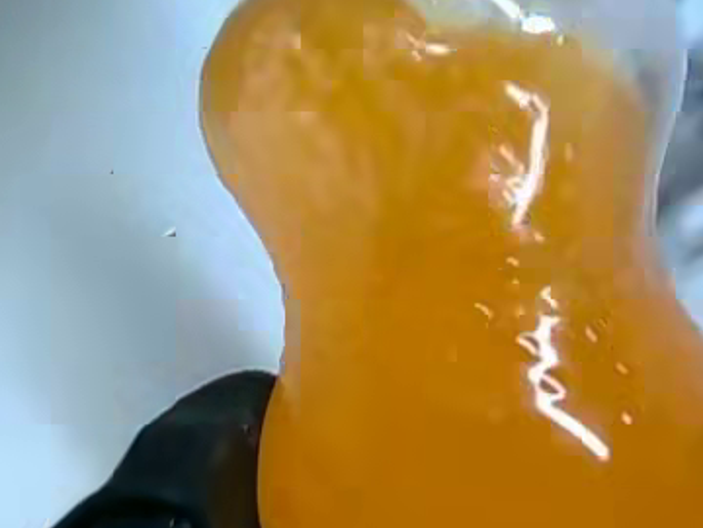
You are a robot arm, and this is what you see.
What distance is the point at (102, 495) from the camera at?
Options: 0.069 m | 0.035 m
0.069 m
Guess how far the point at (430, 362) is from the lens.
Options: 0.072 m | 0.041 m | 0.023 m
0.072 m
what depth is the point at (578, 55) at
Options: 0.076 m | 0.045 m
0.076 m
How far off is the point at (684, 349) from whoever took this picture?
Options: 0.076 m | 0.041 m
0.076 m
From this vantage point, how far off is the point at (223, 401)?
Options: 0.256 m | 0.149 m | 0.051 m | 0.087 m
0.087 m
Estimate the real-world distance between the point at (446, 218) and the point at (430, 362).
0.014 m
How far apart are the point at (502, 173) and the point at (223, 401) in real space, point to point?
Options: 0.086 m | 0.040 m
0.040 m
